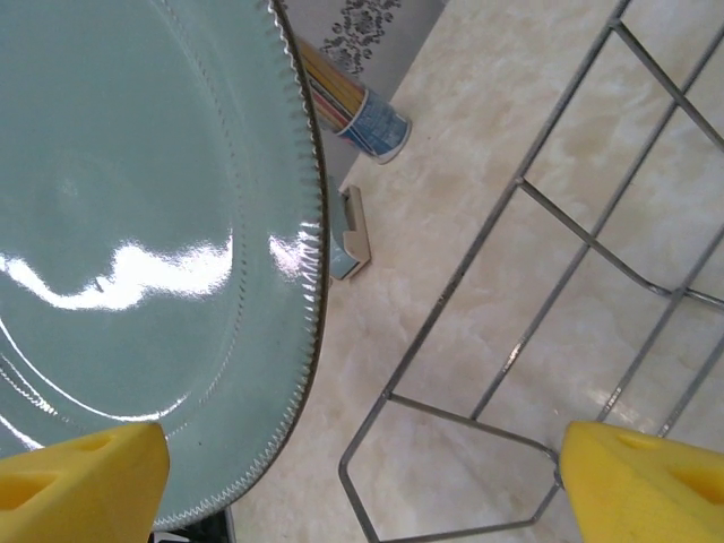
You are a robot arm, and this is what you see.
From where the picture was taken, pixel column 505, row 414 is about 29 centimetres away.
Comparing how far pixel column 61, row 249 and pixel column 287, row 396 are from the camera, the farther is pixel column 61, row 249.
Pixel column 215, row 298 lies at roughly 13 centimetres from the camera.
